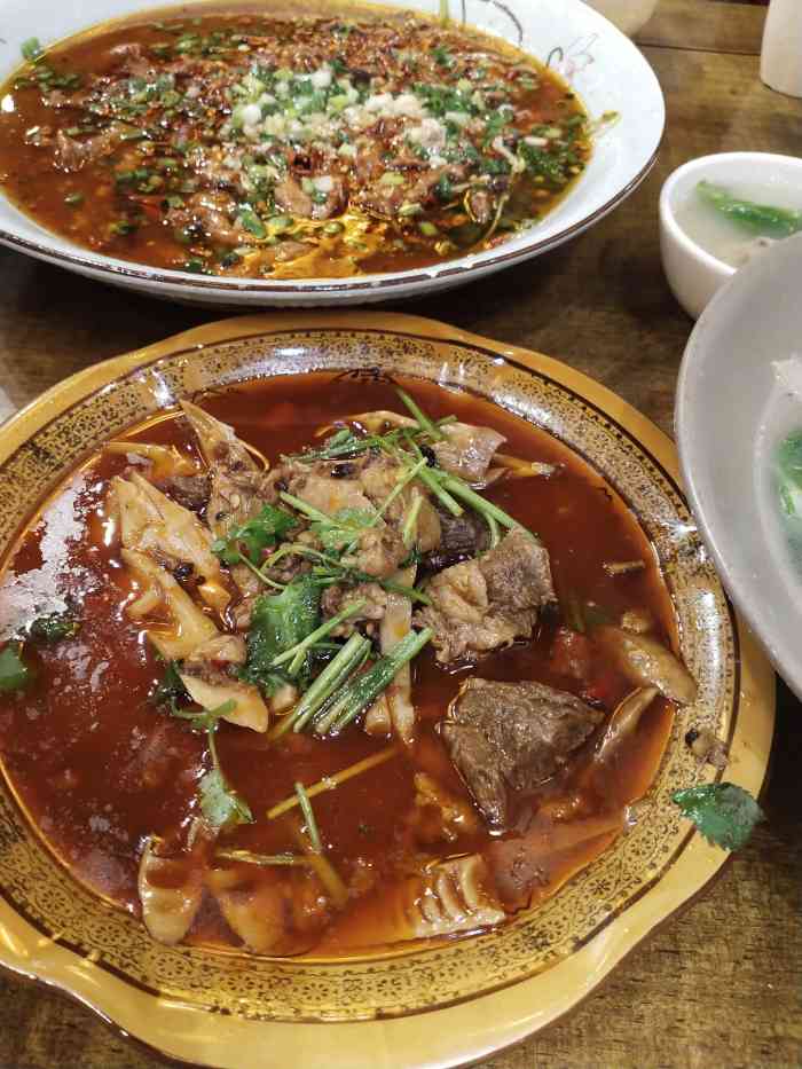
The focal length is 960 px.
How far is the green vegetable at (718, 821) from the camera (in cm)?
27.3
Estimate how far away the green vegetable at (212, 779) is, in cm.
28.7
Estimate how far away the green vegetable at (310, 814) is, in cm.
27.9
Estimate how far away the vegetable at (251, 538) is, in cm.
31.8
